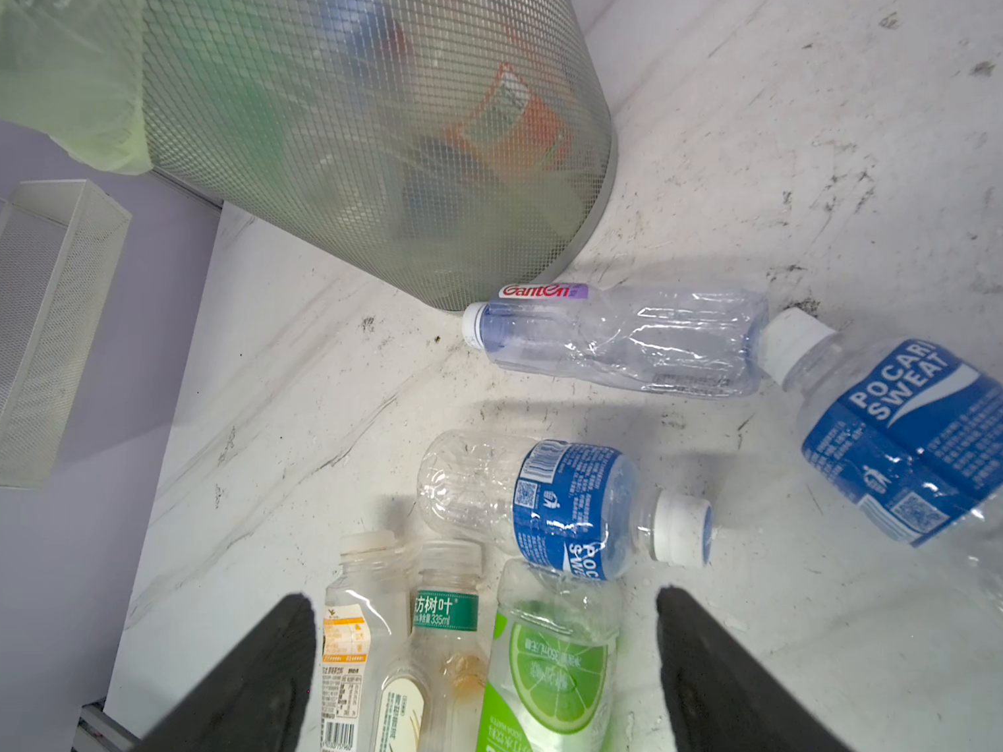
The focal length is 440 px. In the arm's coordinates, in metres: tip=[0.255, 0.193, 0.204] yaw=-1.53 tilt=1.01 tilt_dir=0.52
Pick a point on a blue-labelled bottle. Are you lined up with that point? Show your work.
Blue-labelled bottle: at (559, 501)
Going straight down, the gripper lands at: (687, 574)
Error right in the image: about -0.038 m
Error up in the image: about 0.033 m
Image right, in the arm's axes = (cos(yaw), sin(yaw)) = (cos(-1.53), sin(-1.53)) = (0.041, -0.999)
Image up, in the arm's axes = (-sin(yaw), cos(yaw)) = (0.999, 0.041)
Move = error right * image right + error up * image up = -0.038 * (0.041, -0.999) + 0.033 * (0.999, 0.041) = (0.031, 0.039) m
Goal = tip + move = (0.255, 0.193) + (0.031, 0.039) = (0.286, 0.232) m
Distance to move = sqrt(0.031^2 + 0.039^2) = 0.050 m
Lined up (within 0.02 m)? 0.050 >= 0.02, so no
